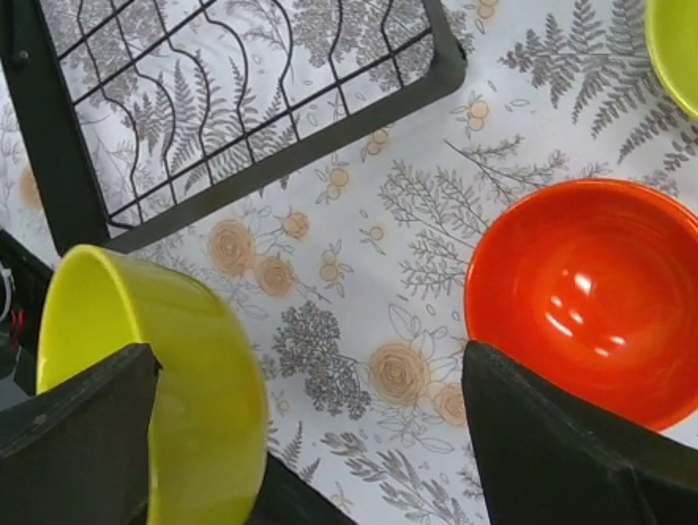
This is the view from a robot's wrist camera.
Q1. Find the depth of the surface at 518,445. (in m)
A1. 0.109 meters

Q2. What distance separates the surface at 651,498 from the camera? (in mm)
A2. 67 millimeters

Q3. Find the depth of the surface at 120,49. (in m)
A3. 0.462 meters

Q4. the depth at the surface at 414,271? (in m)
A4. 0.377 meters

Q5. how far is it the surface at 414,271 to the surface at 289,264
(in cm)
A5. 8.8 centimeters

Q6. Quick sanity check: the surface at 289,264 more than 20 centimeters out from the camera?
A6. yes

